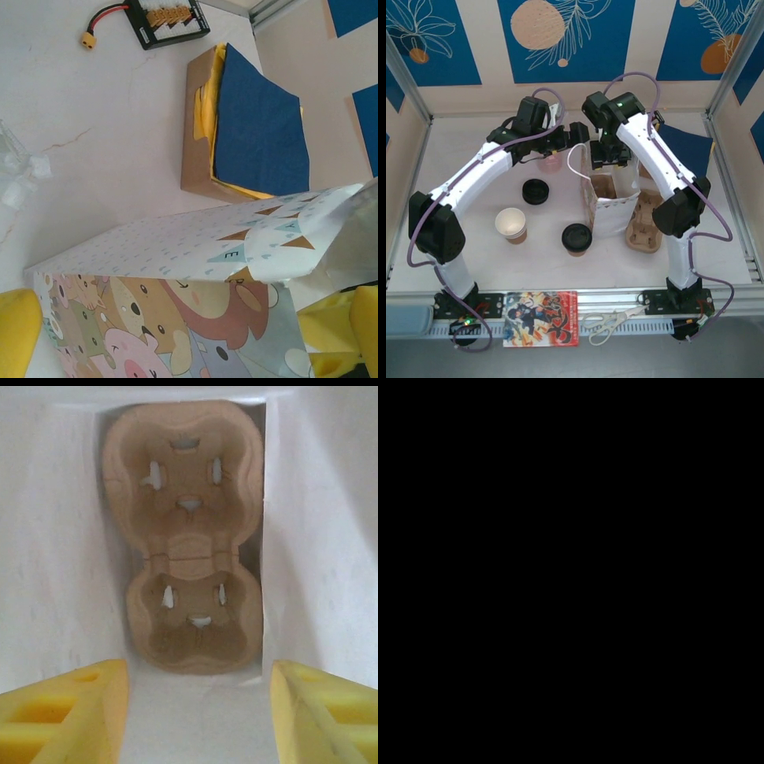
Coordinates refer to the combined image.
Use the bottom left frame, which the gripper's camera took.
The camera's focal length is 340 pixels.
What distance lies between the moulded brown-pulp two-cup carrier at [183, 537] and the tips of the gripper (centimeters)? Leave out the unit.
16.1
